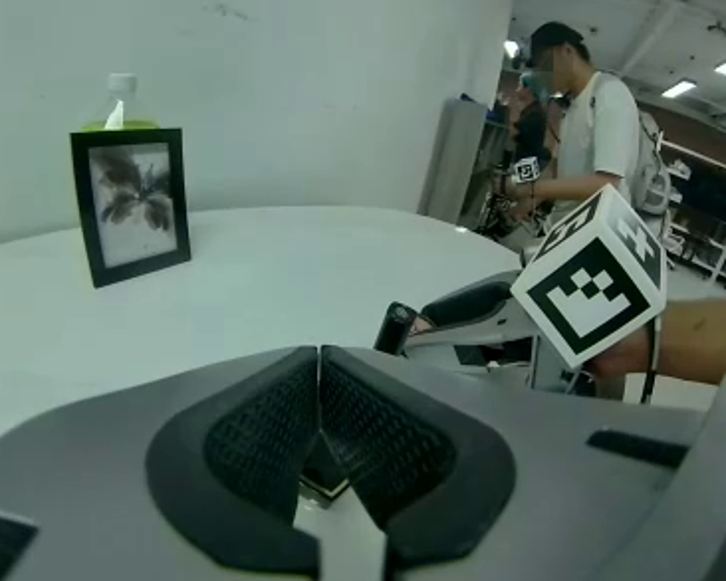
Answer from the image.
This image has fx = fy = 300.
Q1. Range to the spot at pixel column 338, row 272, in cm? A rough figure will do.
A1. 39 centimetres

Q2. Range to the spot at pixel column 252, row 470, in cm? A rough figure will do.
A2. 8 centimetres

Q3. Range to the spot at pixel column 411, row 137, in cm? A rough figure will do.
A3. 95 centimetres

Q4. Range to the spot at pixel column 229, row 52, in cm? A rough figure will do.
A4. 33 centimetres

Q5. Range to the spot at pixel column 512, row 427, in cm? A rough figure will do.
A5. 7 centimetres

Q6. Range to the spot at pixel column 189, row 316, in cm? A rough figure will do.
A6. 26 centimetres

